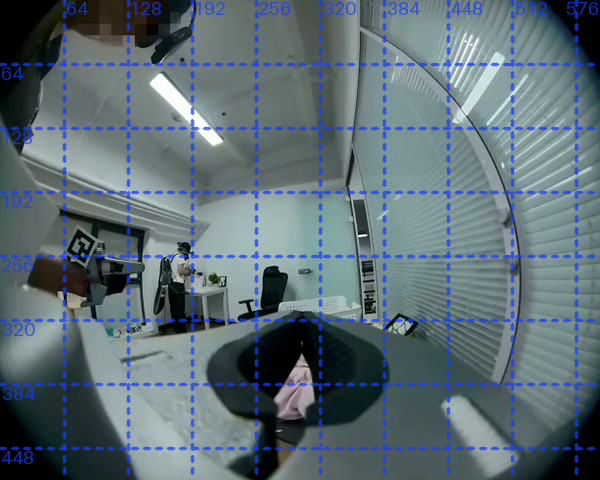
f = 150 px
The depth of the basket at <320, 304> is 0.81 meters.
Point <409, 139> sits 0.50 meters from the camera.
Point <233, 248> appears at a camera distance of 2.70 meters.
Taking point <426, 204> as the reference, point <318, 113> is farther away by 1.63 meters.
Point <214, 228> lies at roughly 2.87 meters from the camera.
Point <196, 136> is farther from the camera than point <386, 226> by 1.18 meters.
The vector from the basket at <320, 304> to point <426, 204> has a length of 0.73 meters.
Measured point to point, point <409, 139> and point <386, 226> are 0.58 meters apart.
